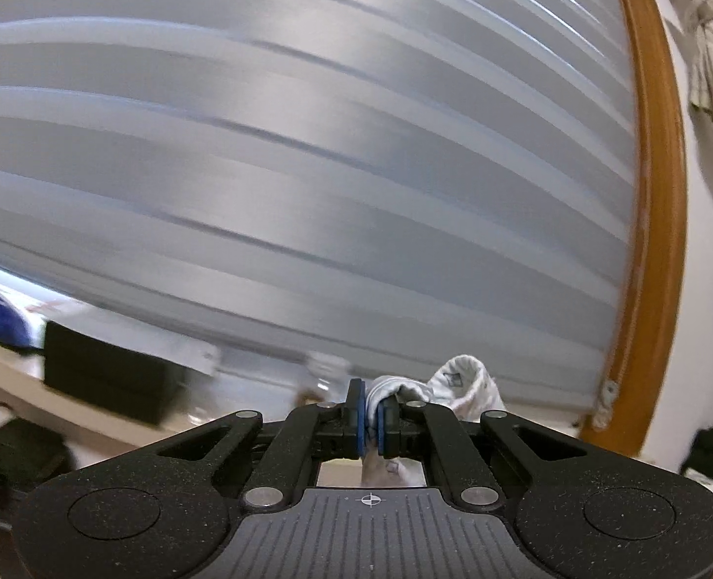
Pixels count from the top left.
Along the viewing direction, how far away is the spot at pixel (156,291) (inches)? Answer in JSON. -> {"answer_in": 13.7}
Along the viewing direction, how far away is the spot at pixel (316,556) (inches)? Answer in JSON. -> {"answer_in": 1.8}
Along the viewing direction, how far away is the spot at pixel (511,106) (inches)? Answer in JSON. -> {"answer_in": 17.7}
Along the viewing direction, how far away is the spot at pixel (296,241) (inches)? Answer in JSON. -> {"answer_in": 15.2}
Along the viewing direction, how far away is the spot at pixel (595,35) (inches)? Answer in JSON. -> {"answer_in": 19.8}
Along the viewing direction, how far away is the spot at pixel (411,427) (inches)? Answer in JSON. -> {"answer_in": 3.9}
